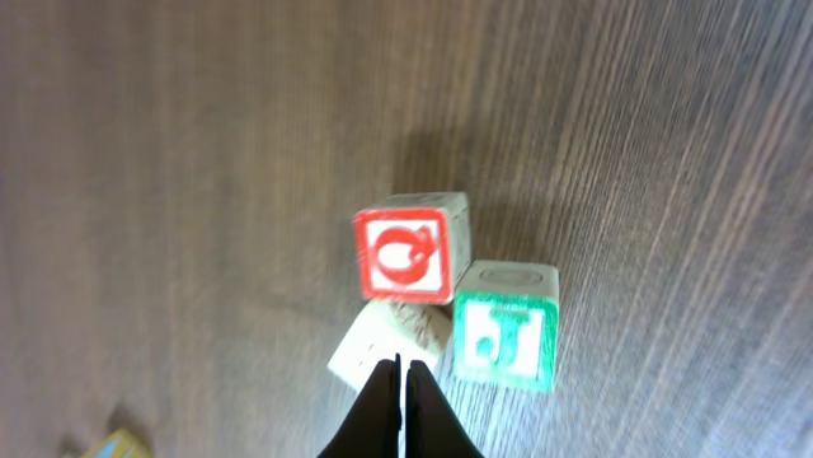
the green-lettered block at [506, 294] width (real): 3.0 cm
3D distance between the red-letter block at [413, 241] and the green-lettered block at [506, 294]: 3.2 cm
